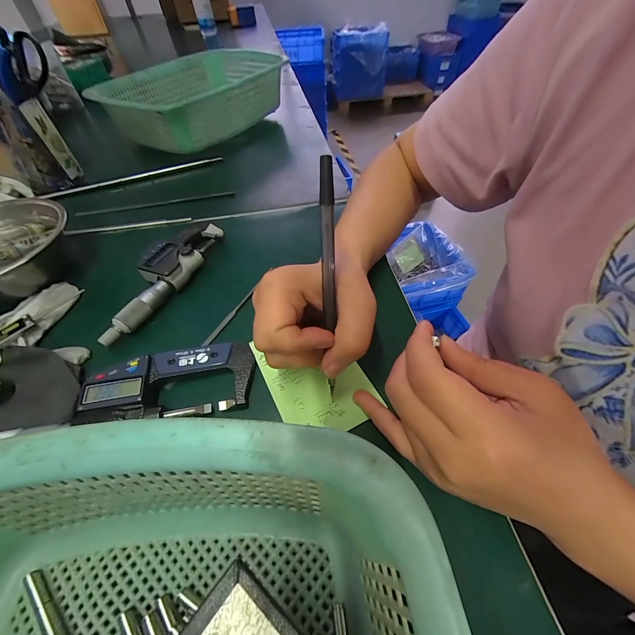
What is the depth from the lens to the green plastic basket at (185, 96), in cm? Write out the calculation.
Opposite edges: (111, 118), (287, 60)
Actual span across the line of sight ≈ 31.4 cm
Apparent span = √((287 − 111)² + (118 − 60)²) = 185 px
Focal length ≈ 290 px
Depth = focal length × actual span / apparent span = 290 × 31.4 / 185 = 49.2 cm
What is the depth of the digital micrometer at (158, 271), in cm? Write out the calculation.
Opposite edges: (207, 223), (99, 343)
Actual span across the line of sight ≈ 15.0 cm
Apparent span = √((207 − 99)² + (343 − 223)²) = 161 px
Depth = focal length × actual span / apparent span = 290 × 15.0 / 161 = 27.0 cm
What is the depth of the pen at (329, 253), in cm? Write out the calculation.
Opposite edges: (326, 154), (330, 332)
Actual span across the line of sight ≈ 11.0 cm
Apparent span = √((330 − 326)² + (332 − 154)²) = 178 px
Depth = focal length × actual span / apparent span = 290 × 11.0 / 178 = 17.9 cm
